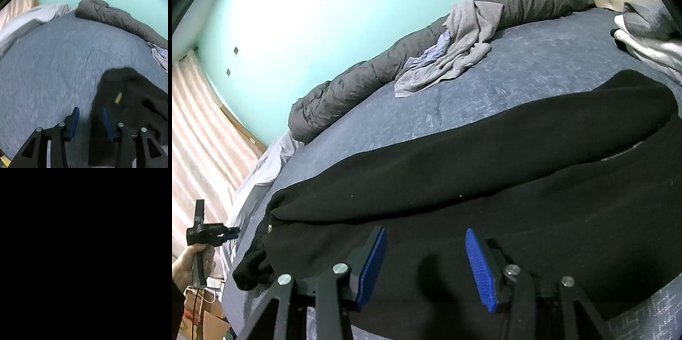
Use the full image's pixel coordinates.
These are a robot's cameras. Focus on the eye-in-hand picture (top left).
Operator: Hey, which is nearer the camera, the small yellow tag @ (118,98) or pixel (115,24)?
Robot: the small yellow tag @ (118,98)
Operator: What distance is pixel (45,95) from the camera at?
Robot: approximately 7.9 in
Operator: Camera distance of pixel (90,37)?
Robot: approximately 14.6 in
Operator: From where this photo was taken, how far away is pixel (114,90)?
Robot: approximately 7.6 in
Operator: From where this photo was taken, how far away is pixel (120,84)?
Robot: approximately 7.7 in
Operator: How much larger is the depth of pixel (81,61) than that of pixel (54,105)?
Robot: approximately 3.2 in
